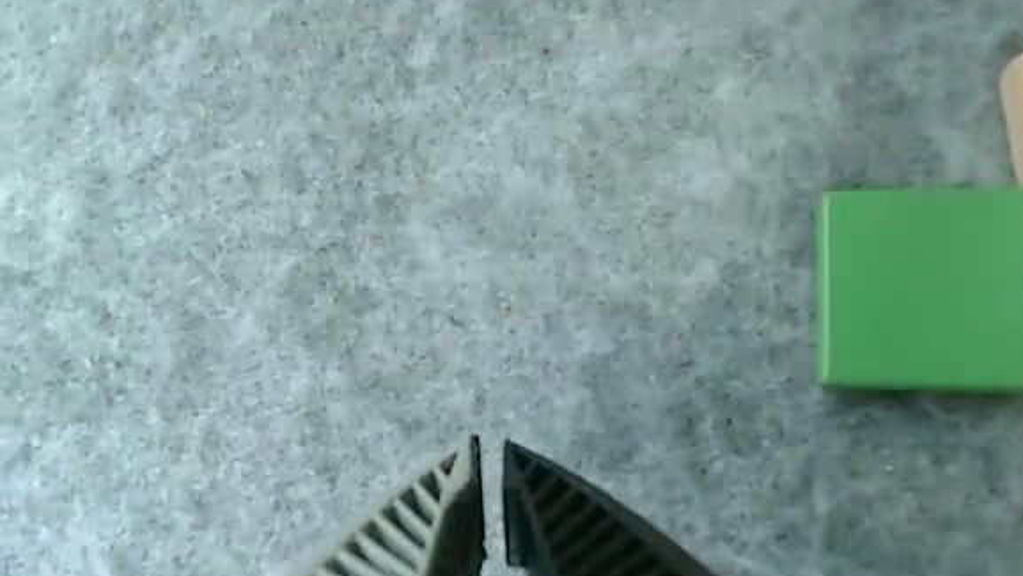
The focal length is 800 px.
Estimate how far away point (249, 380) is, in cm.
16.3
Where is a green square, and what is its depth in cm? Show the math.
Position in the image: (928, 288)
Opposite edges: (928, 191), (930, 389)
Size in the image = sqrt((930 - 928)**2 + (389 - 191)**2) = 198 px
Actual size ~ 3.3 cm
Distance = focal length * actual size / size in the image = 800 * 3.3 / 198 = 13.3 cm
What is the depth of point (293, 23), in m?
0.168
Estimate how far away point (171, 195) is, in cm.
17.0
